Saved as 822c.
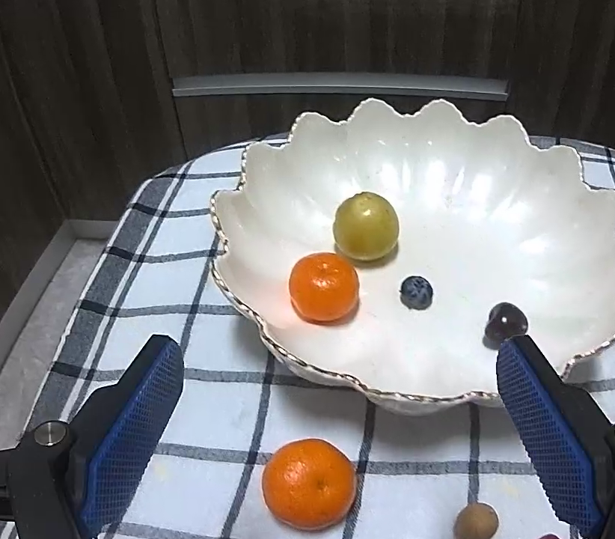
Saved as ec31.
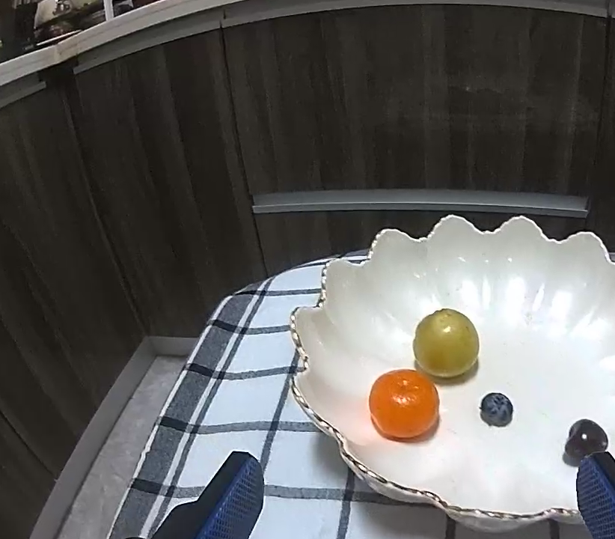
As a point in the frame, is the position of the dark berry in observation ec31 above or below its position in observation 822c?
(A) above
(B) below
B
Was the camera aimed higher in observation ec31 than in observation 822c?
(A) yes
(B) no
A
